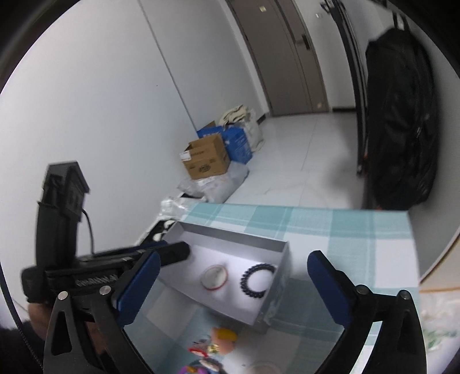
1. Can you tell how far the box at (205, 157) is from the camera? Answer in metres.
1.070
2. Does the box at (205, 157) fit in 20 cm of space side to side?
No.
